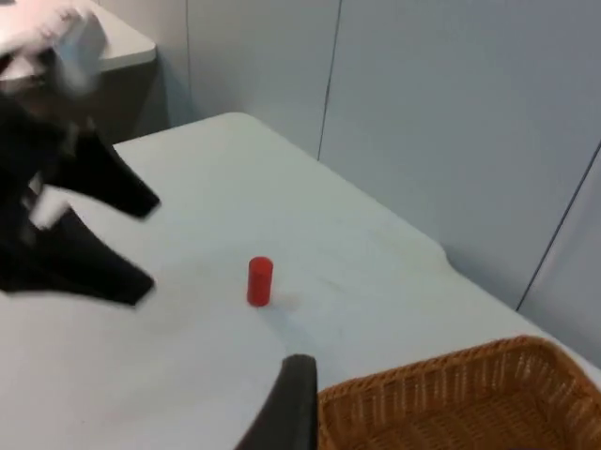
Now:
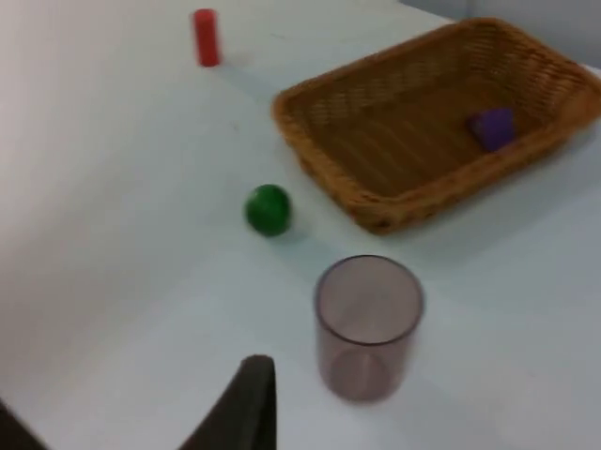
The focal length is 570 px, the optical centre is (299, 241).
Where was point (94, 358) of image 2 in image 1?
out of view
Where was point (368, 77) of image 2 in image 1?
[416, 384]
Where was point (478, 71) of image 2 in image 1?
[528, 387]
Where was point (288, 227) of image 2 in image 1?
out of view
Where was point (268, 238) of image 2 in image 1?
out of view
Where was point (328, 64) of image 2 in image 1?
[376, 332]
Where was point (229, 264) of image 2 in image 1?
out of view
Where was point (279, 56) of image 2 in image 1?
[329, 310]
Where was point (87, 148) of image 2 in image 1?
[118, 389]
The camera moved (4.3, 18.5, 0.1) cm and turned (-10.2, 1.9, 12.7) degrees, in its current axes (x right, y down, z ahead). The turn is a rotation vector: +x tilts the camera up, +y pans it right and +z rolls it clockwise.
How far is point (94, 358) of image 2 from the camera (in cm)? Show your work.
Same point in image 1: out of view, so can't triangulate
Depth ~ 44.7 cm
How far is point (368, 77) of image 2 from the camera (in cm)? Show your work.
Same point in image 1: (416, 384)
Lens distortion: small
With the camera's turn undone = (416, 384) rotated by (10.2, -1.9, -12.7) degrees = (411, 254)
Shift in y = 254 - 77 = 177 px
Pixels from centre = 254 - 241 = 13 px
Depth = (focal length * move down - pixels from centre * move ahead) / shift = (570 * 18.5 - 13 * 0.1) / 177 = (10545 - 1.3) / 177 = 10543.7 / 177 = 59.6 cm
